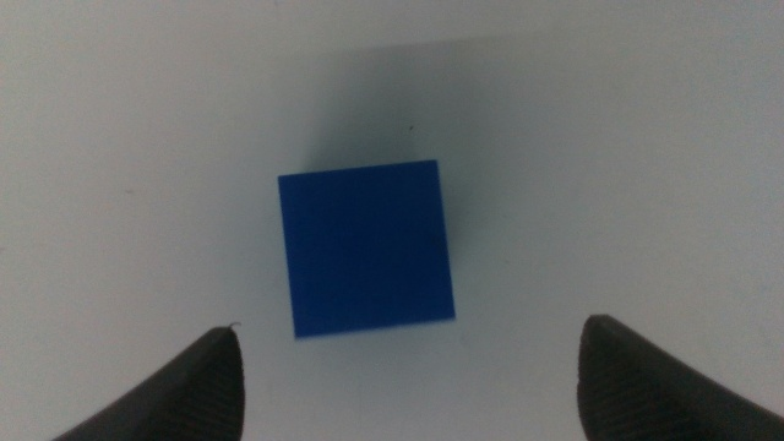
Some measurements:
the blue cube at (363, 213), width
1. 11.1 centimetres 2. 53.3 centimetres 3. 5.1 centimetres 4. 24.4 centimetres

3.

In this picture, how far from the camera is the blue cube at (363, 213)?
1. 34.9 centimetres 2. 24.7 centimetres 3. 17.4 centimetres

3.

